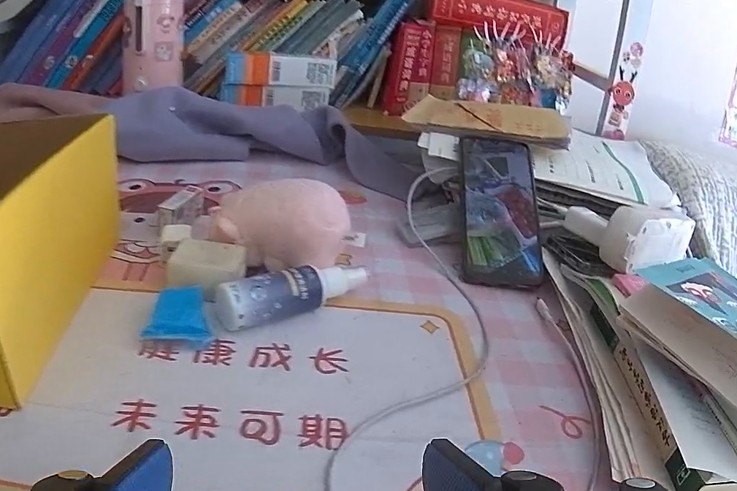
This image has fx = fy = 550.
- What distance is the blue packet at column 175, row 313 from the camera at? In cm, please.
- 36.2 cm.
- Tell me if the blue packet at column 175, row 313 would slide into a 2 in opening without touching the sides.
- Yes.
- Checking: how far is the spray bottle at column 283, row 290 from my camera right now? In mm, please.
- 376 mm.
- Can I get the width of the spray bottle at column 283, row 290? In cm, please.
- 3.3 cm.
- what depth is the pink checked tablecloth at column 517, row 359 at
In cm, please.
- 38.0 cm.
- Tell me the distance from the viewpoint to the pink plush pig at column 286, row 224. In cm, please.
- 40.2 cm.
